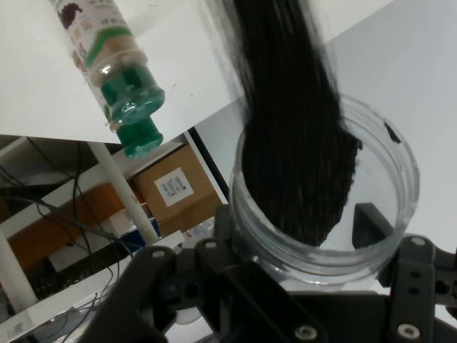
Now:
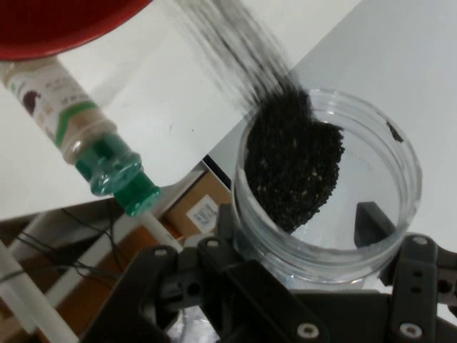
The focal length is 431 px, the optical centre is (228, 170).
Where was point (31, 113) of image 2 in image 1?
[67, 26]
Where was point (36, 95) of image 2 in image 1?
[78, 8]
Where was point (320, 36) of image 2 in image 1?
[332, 37]
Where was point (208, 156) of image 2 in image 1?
[194, 128]
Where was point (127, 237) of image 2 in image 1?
[92, 189]
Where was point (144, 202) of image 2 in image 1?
[144, 147]
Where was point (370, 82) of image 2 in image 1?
[366, 94]
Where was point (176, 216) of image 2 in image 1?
[144, 182]
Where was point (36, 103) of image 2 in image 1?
[75, 17]
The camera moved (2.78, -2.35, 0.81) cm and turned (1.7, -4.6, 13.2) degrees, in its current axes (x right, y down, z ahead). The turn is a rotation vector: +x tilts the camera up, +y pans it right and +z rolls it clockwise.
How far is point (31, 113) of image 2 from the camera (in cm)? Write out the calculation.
In image 1: (67, 26)
Lens distortion: small
Corrected for the turn = (67, 26) rotated by (-1.7, 4.6, -13.2) degrees = (80, 79)
Shift in x = 80 − 31 = 49 px
Pixels from centre = 80 − 228 = -148 px
Depth = (focal length × move right − pixels from centre × move ahead) / shift = (431 × 2.78 − (-148) × 0.81) / 49 = (1198.18 − (-119.88)) / 49 = 1318.06 / 49 = 26.9 cm
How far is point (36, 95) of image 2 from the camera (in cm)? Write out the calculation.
In image 1: (78, 8)
Lens distortion: small
Corrected for the turn = (78, 8) rotated by (-1.7, 4.6, -13.2) degrees = (87, 60)
Shift in x = 87 − 36 = 51 px
Pixels from centre = 87 − 228 = -141 px
Depth = (focal length × move right − pixels from centre × move ahead) / shift = (431 × 2.78 − (-141) × 0.81) / 51 = (1198.18 − (-114.21)) / 51 = 1312.39 / 51 = 25.7 cm
